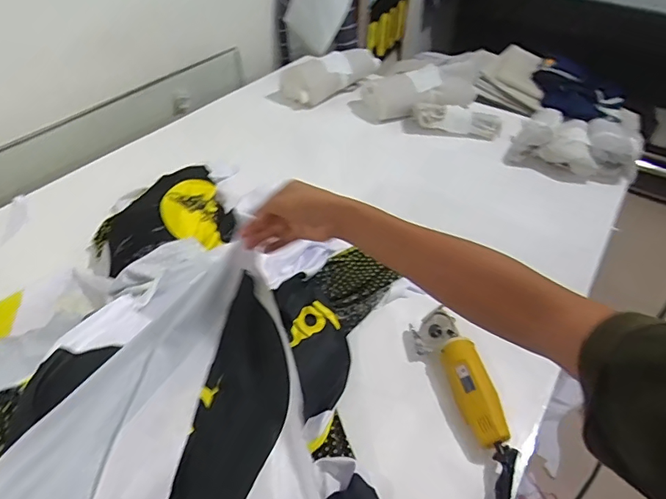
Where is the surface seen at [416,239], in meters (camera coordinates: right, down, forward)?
(0.092, -0.011, 0.512)

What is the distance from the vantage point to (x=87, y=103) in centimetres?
145.3

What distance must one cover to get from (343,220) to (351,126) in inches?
42.82

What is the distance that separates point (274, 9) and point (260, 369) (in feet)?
5.614

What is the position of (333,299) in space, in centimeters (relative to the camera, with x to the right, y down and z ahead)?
(0.1, 9.9, 90.9)

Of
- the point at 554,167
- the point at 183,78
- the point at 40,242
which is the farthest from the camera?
the point at 183,78

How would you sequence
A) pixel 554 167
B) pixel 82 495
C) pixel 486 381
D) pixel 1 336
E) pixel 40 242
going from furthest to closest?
pixel 554 167 → pixel 40 242 → pixel 1 336 → pixel 486 381 → pixel 82 495

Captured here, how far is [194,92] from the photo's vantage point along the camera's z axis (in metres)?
1.698

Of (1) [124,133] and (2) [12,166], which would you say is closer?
(2) [12,166]

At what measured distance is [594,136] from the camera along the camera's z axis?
52.16 inches

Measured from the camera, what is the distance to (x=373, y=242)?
1.744 feet

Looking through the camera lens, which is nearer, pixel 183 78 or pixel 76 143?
pixel 76 143

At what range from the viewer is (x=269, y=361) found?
630 millimetres

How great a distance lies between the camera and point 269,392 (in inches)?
24.43

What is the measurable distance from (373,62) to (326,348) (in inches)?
47.07

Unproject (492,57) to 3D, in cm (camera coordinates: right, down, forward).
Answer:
(59.8, -72.1, 175.1)

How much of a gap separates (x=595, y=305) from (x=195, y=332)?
45.6cm

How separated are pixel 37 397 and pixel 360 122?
4.018 feet

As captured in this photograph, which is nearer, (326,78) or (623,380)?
(623,380)

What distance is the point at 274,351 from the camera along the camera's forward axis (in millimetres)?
633

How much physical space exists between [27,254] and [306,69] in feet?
3.258

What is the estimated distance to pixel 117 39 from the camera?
4.642 feet

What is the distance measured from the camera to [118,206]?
1.106 m
